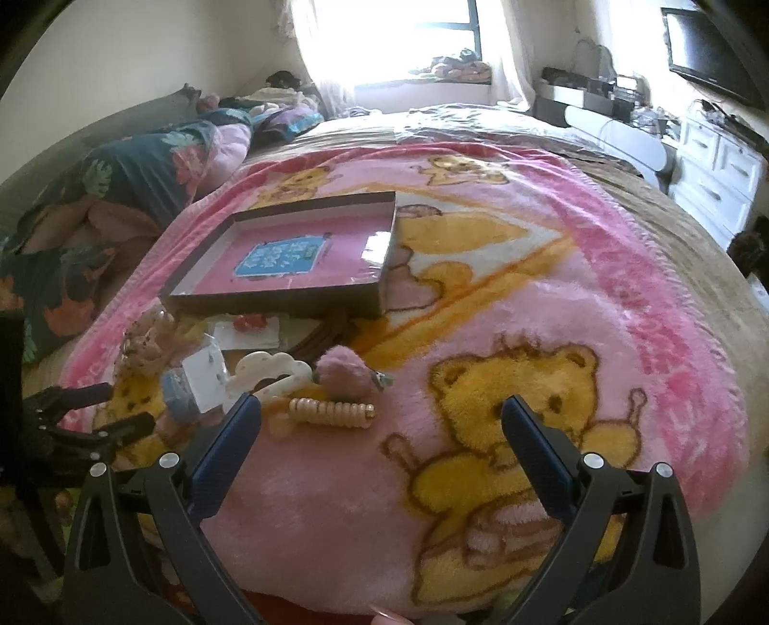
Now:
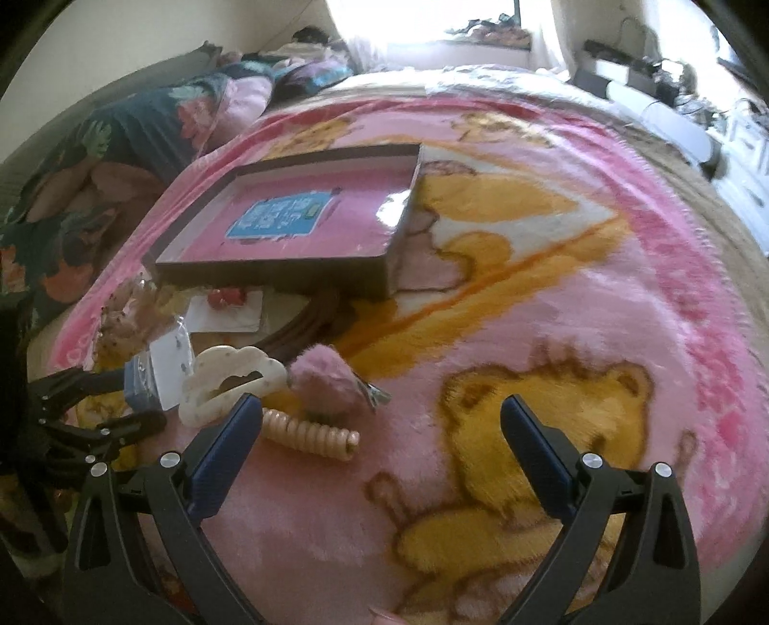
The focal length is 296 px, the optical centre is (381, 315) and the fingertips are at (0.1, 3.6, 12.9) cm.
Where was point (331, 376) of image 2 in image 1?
[351, 365]
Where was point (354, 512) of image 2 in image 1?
[375, 467]
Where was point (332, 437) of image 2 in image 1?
[354, 410]
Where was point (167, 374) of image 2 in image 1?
[203, 383]
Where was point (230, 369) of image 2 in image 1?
[266, 372]
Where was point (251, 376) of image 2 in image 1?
[280, 377]
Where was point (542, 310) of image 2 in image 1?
[499, 314]
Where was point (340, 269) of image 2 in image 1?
[340, 296]
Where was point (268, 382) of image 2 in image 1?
[298, 378]
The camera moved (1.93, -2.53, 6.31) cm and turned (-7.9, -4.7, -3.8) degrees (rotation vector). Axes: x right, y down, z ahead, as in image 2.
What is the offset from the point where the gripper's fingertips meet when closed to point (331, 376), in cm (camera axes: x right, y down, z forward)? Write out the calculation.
In image 1: (351, 365)
Lens distortion: small
With the camera's turn undone = (351, 365) rotated by (7.9, 4.7, 3.8) degrees = (374, 322)
Disparity in y = 322 - 376 = -54 px
Pixels from centre = 322 - 315 = 7 px
Depth = (focal length * move down - pixels from centre * move ahead) / disparity = (296 * (-2.53) - 7 * 6.31) / (-54) = (-748.88 - 44.17) / (-54) = -793.05 / (-54) = 14.7 cm
Right of the camera = (x - centre x) * depth / focal length = (331 - 381) * 14.7 / 296 = -2.5 cm
Down from the camera = (y - centre y) * depth / focal length = (376 - 315) * 14.7 / 296 = 3.0 cm
From the fingertips = (right, down, depth) - fingertips = (-2.5, 3.0, 14.7) - (0.1, 3.6, 12.9) = (-2.6, -0.6, 1.8) cm
Between the fingers? no
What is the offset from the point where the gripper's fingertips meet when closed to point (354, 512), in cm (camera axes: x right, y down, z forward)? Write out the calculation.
In image 1: (375, 467)
Lens distortion: too large to triangulate
Estimated depth ~ 12.5 cm
Right of the camera ~ -1.4 cm
Down from the camera ~ 10.0 cm
From the fingertips = (right, down, depth) - fingertips = (-1.4, 10.0, 12.5) - (0.1, 3.6, 12.9) = (-1.5, 6.4, -0.4) cm
Between the fingers? no
